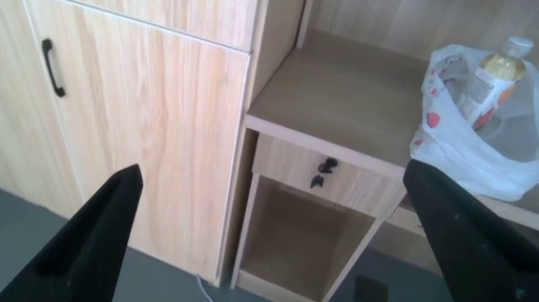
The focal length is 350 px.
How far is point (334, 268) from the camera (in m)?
0.917
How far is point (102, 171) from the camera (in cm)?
83.9
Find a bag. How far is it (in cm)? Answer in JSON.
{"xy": [499, 159], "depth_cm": 48.5}
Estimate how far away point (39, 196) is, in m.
1.046
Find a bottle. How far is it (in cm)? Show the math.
Location: (499, 72)
Endpoints: (478, 67), (512, 91)
Apparent size = sqrt((512 - 478)^2 + (91 - 67)^2) = 42 px
True size ≈ 6.5 cm
Depth = focal length * true size / apparent size = 350 * 6.5 / 42 = 54.2 cm
